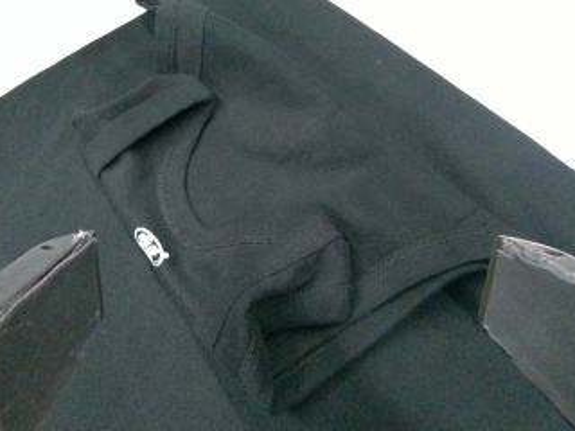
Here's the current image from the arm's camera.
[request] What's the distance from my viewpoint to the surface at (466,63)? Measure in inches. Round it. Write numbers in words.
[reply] ten inches
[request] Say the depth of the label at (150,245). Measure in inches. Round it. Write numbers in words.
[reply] eight inches
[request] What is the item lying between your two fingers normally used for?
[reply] wearing as clothing
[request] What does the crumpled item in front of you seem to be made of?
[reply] It seems to be made of soft, stretchy fabric.
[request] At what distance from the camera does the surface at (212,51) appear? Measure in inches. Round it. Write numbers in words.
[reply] nine inches
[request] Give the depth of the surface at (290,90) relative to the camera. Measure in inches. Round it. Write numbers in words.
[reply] nine inches
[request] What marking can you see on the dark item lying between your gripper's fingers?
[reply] a small white oval logo
